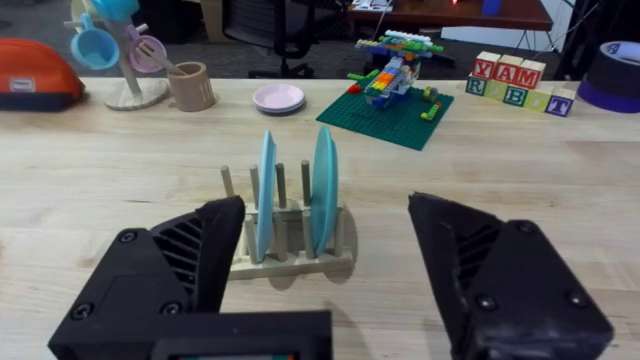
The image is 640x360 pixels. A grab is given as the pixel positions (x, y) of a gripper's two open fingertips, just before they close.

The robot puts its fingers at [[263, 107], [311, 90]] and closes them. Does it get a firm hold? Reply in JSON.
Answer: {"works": false, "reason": "finger_hits_object"}

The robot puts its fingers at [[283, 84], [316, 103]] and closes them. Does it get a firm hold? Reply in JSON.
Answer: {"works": false, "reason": "slips"}

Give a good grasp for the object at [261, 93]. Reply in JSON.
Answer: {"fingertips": [[250, 106], [307, 101]]}

